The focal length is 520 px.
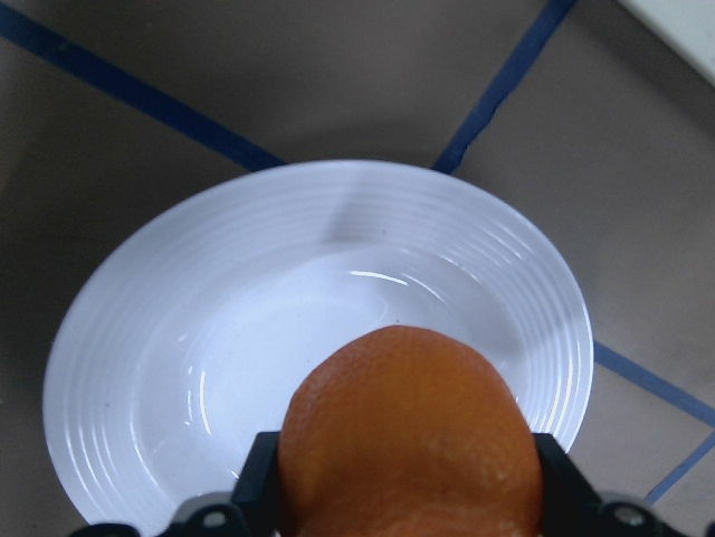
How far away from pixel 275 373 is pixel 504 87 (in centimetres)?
15.4

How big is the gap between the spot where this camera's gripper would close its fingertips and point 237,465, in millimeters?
118

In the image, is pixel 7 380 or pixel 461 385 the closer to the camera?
pixel 461 385

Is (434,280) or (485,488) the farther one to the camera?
(434,280)

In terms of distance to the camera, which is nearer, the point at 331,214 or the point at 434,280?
the point at 331,214

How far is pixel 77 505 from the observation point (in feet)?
0.688

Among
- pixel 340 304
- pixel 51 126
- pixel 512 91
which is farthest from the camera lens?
pixel 340 304

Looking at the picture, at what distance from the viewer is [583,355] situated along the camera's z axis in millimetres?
227

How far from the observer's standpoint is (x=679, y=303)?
26.3 cm

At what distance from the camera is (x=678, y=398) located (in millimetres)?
291

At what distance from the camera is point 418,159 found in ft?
0.687

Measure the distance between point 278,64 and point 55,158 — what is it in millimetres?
87

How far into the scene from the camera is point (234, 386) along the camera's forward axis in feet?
0.761

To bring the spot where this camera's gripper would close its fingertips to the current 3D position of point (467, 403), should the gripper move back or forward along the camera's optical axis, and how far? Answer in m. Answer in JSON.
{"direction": "back", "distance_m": 0.028}

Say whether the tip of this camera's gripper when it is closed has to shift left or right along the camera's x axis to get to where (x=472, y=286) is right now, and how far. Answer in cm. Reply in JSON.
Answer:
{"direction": "right", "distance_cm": 3.4}

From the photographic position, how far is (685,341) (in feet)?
0.901

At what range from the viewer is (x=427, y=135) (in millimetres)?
206

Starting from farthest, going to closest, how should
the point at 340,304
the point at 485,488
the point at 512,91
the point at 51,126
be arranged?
the point at 340,304 → the point at 512,91 → the point at 51,126 → the point at 485,488

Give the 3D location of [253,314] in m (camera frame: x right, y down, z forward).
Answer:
(-0.045, 0.018, 0.216)

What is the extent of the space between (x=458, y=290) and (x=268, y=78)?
0.112 metres

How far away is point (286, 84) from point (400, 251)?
0.075 meters

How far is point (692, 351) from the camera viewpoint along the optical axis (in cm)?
27.8

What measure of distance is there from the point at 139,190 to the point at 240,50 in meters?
0.064

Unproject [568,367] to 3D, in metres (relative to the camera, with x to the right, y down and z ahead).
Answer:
(0.092, 0.043, 0.231)

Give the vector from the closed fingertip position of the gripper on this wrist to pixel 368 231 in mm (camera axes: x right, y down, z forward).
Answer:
(-10, -72, 34)

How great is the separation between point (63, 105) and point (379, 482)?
0.536ft

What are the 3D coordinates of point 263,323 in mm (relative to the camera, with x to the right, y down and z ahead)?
(-42, 23, 221)
